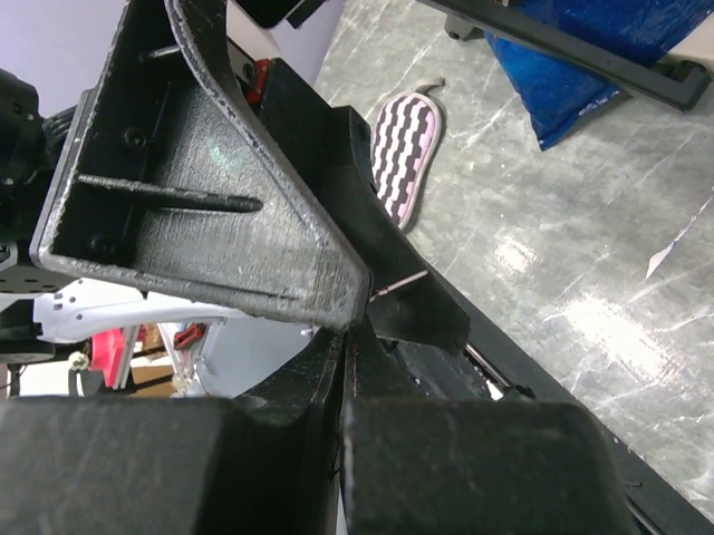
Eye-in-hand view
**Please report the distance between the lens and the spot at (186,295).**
10.3 cm

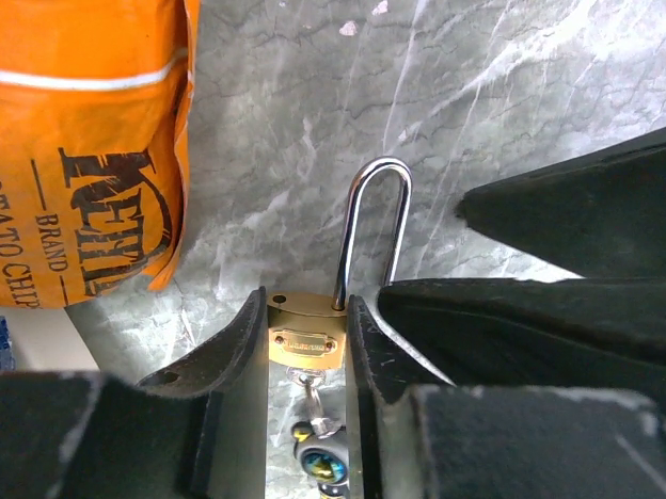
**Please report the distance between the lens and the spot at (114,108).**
8.2 cm

